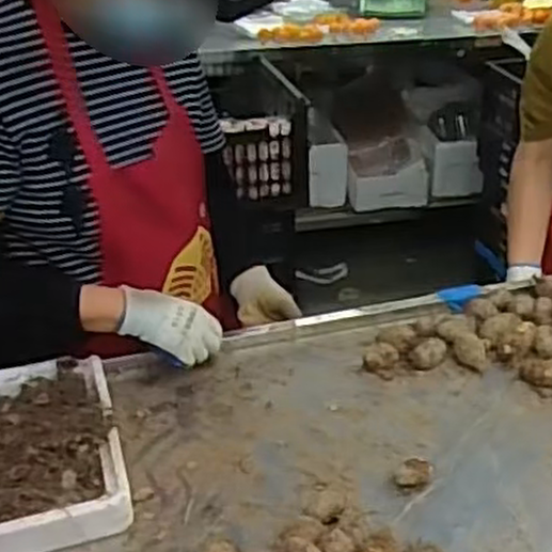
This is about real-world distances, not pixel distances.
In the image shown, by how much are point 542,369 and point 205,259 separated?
497 millimetres

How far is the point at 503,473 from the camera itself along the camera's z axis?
0.95m

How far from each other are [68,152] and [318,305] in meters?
1.97

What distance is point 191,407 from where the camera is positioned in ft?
3.58

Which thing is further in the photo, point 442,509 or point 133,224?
point 133,224

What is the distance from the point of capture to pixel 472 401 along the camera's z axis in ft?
3.49

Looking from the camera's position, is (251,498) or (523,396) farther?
(523,396)

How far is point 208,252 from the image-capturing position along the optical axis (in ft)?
3.94

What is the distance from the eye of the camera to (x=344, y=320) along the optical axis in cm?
121.7

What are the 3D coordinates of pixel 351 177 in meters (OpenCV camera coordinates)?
(0.274, -0.352, 2.961)

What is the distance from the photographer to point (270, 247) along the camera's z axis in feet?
7.39

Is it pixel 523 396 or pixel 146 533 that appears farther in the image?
pixel 523 396

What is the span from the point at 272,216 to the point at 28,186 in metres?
1.23

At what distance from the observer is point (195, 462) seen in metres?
0.99

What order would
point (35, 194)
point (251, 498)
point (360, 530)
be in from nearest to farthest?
point (360, 530) < point (251, 498) < point (35, 194)

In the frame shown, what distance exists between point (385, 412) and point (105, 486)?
0.36 m

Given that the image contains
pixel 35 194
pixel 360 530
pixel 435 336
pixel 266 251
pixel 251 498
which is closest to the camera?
pixel 360 530

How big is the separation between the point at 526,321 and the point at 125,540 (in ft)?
2.05

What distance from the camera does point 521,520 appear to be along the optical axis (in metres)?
0.88

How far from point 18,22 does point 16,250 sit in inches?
10.93

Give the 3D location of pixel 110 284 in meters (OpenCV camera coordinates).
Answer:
(-0.214, 0.012, 1.090)

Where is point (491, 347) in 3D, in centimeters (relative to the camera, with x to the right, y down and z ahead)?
(30.5, 10.1, 113.9)

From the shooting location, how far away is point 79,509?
87.4cm
